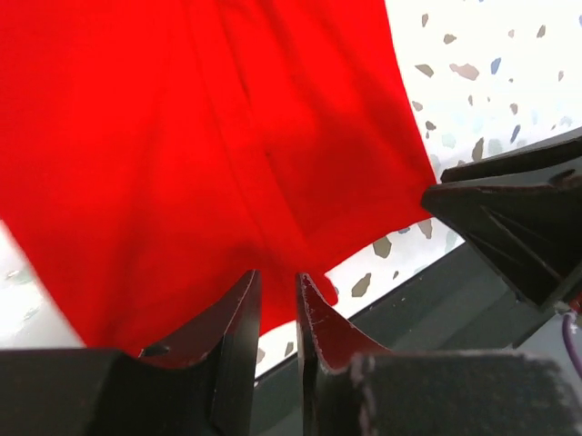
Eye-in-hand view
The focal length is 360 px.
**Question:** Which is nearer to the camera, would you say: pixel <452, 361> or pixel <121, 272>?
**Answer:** Pixel <452, 361>

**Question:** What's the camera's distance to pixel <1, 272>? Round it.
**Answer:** 15 cm

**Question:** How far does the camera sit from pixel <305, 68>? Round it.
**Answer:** 19 cm

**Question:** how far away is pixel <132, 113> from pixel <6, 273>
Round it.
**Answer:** 9 cm

